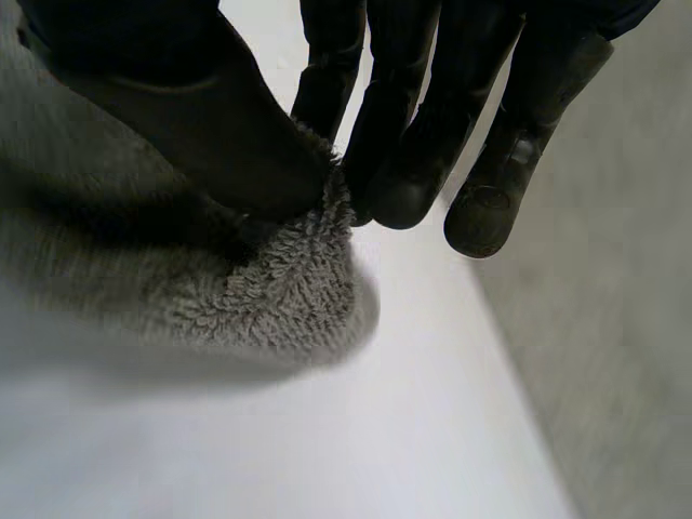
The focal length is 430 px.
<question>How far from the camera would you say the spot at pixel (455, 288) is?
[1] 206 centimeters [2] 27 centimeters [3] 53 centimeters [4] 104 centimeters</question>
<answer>3</answer>
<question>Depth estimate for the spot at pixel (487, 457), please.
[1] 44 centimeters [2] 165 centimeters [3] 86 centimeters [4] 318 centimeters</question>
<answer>1</answer>
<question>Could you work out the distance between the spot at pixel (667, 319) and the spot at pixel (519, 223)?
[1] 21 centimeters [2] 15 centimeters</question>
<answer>1</answer>
